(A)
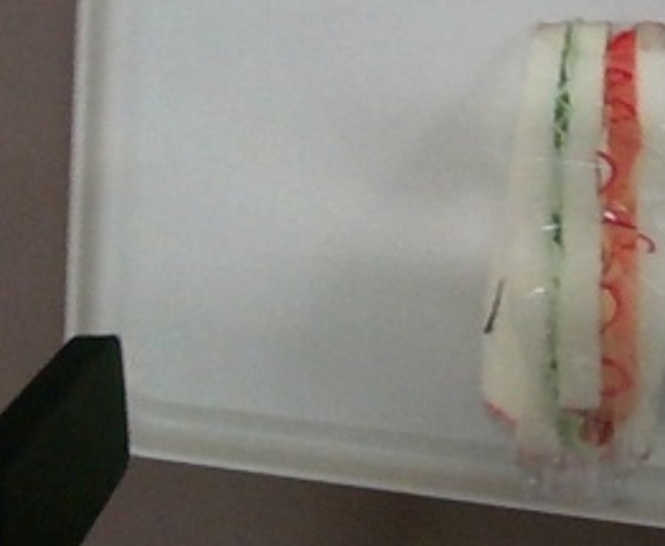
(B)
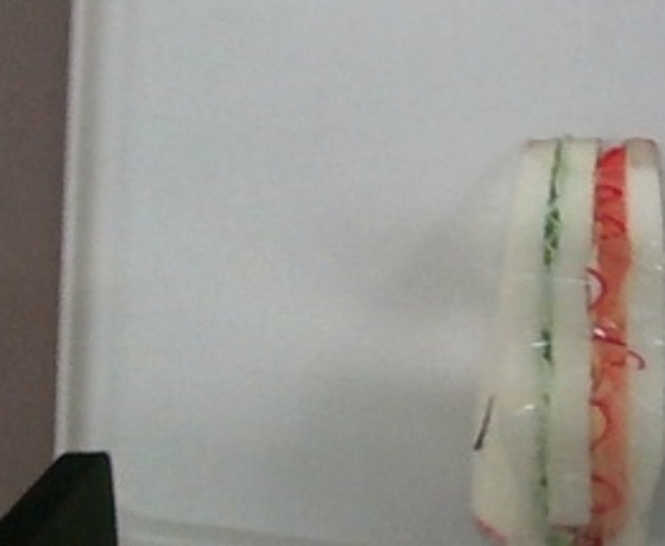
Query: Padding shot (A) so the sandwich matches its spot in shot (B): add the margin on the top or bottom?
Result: top
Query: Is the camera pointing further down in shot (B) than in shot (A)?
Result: no
